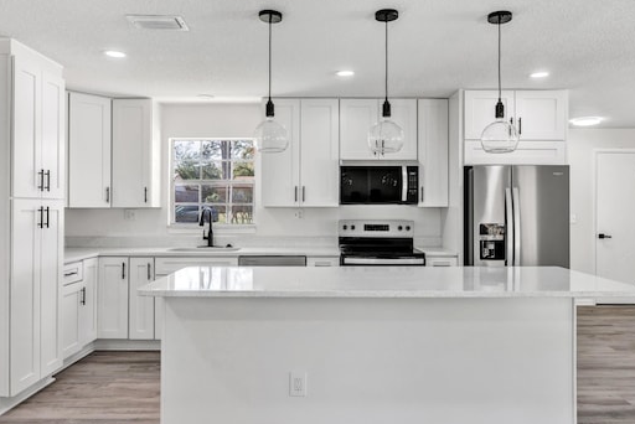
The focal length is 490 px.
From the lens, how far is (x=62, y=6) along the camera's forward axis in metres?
2.56

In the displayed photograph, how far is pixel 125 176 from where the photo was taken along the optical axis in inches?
186

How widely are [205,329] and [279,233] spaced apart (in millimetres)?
2582

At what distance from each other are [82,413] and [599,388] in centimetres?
344

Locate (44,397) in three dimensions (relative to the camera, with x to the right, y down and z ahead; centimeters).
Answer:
(-182, 123, 328)

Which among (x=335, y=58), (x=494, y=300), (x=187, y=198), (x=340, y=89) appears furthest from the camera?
(x=187, y=198)

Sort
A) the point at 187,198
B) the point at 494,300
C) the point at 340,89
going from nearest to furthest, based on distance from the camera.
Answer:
the point at 494,300 < the point at 340,89 < the point at 187,198

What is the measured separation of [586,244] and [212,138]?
4.82 metres

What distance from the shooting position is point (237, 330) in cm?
256

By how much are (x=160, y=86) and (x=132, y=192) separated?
1.12 meters

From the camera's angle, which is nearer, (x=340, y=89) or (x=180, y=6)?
(x=180, y=6)

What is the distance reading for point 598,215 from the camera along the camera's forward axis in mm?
6212

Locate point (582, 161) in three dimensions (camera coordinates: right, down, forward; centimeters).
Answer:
(340, -65, 620)

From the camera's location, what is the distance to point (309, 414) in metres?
2.57

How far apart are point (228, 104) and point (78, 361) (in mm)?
2765

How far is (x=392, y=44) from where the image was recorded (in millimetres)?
3084

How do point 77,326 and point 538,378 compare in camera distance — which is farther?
point 77,326

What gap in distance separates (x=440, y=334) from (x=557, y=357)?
0.62m

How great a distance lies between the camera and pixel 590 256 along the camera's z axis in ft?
20.3

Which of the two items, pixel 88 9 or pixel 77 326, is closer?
pixel 88 9

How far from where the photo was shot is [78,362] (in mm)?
4045

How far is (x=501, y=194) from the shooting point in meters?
4.08

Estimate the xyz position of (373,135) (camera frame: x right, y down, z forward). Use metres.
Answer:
(0.29, -0.39, 2.47)
